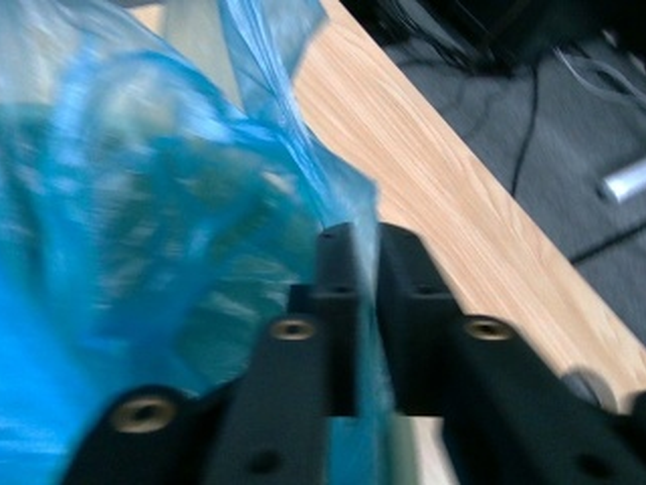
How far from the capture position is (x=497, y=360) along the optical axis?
61 mm

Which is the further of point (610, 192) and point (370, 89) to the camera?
point (610, 192)

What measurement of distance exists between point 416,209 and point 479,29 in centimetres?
133.9

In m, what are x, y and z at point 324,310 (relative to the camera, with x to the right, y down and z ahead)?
(0.000, 0.012, 0.076)

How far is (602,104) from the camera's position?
5.395ft

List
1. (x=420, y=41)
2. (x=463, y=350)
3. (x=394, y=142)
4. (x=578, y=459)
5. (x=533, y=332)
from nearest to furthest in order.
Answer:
(x=578, y=459) < (x=463, y=350) < (x=533, y=332) < (x=394, y=142) < (x=420, y=41)

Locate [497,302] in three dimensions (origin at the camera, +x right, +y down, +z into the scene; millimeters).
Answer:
(152, 52, 382)

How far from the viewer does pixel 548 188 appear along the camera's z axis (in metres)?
1.36

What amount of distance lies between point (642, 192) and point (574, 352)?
4.557ft

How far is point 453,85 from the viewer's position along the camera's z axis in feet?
4.95

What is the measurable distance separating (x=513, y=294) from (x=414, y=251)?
338 millimetres

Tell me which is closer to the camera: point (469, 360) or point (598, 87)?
point (469, 360)

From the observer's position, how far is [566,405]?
0.170 feet

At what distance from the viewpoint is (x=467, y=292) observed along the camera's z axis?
1.249 ft

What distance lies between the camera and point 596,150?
150.3 centimetres

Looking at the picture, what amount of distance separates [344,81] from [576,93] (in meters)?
1.54

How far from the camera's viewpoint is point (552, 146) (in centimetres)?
146.4

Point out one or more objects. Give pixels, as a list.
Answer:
- bag (95, 251)
